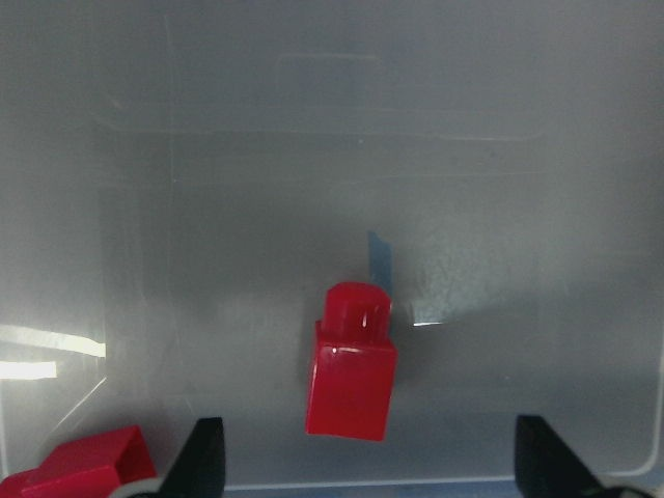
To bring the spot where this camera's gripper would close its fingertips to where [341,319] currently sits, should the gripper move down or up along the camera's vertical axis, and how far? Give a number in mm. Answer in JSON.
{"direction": "up", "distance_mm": 31}

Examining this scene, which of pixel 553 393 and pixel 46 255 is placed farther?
pixel 553 393

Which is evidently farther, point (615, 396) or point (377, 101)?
point (615, 396)

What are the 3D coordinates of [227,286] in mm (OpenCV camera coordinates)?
(-47, 17, 208)

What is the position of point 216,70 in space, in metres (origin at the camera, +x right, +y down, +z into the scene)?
(-0.049, -0.073, 0.196)

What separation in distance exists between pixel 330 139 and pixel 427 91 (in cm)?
4.6

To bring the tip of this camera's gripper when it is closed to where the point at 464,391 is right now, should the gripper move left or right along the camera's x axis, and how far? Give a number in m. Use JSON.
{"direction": "right", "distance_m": 0.047}

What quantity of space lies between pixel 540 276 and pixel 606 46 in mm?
104

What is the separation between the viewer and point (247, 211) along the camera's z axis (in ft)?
0.671

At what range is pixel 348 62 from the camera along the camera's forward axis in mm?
199

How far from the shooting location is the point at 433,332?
21.8 cm

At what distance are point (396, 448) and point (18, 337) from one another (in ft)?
0.572

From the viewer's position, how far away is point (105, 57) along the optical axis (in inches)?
7.57

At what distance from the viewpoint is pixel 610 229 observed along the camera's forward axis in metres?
0.217

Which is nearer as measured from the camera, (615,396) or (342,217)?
(342,217)

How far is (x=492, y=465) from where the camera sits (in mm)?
228

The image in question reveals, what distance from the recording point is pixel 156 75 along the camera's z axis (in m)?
0.195

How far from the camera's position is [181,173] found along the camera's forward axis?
7.89 inches

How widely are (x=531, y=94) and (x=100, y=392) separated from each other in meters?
0.228

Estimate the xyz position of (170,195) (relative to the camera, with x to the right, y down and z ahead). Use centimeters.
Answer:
(-6.9, -2.2, 20.1)

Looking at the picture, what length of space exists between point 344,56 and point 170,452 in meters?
0.189

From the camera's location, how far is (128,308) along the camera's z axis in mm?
206

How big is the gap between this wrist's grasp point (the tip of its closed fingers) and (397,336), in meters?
0.062

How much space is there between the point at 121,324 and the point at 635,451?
0.817 feet

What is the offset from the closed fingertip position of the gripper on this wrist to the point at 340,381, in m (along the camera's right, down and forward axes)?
(-0.010, -0.008, 0.022)
